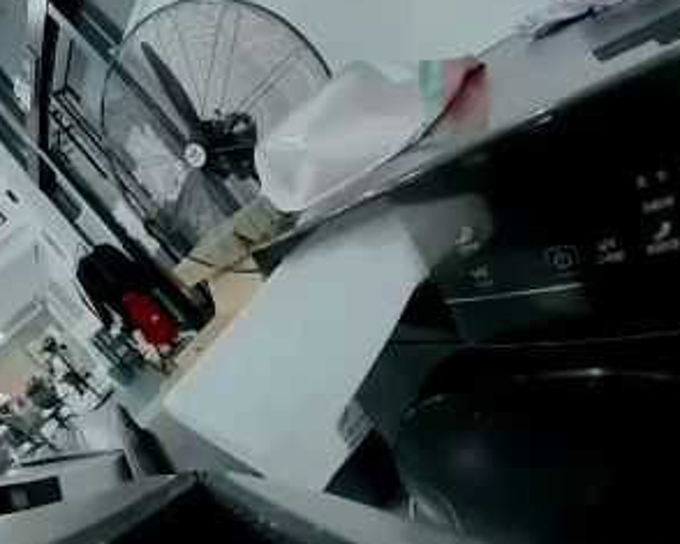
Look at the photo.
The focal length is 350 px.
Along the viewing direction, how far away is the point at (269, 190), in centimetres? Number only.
36.9
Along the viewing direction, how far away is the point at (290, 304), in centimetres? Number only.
29.8
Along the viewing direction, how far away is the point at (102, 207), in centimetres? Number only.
280.8
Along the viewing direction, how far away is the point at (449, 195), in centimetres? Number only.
21.8
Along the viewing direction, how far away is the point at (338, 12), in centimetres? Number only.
84.1
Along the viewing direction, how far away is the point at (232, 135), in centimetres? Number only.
89.7
